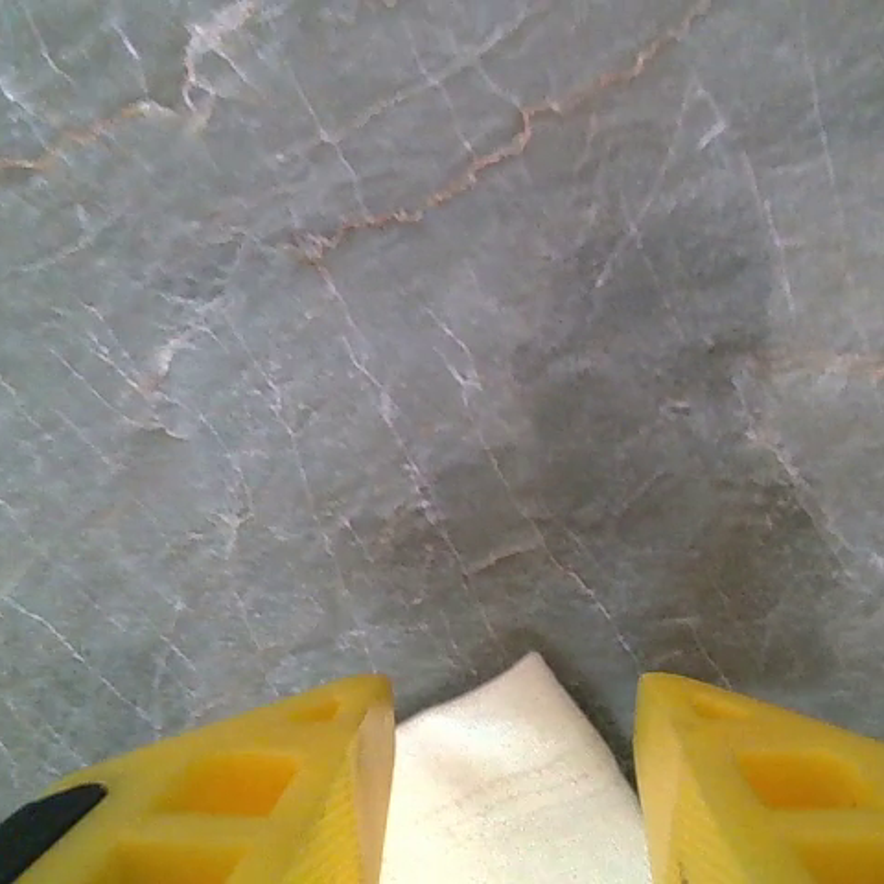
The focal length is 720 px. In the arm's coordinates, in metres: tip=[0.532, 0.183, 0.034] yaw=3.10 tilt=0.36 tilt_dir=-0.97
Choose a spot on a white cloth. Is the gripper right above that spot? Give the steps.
White cloth: pixel (511, 792)
Where the gripper would land: (530, 669)
Error right in the image ≈ -0.003 m
Error up in the image ≈ -0.020 m
Image right, in the arm's axes = (cos(yaw), sin(yaw)) = (cos(3.10), sin(3.10)) = (-0.999, 0.042)
Image up, in the arm's axes = (-sin(yaw), cos(yaw)) = (-0.042, -0.999)
Move = error right × image right + error up × image up = -0.003 × (-0.999, 0.042) + (-0.020) × (-0.042, -0.999) = (0.004, 0.020) m
Target = tip + move = (0.532, 0.183) + (0.004, 0.020) = (0.536, 0.203) m
Distance to move = √(0.004² + 0.020²) = 0.02040 m
Lined up (within 0.02 m)? 0.02040 ≥ 0.02, so no
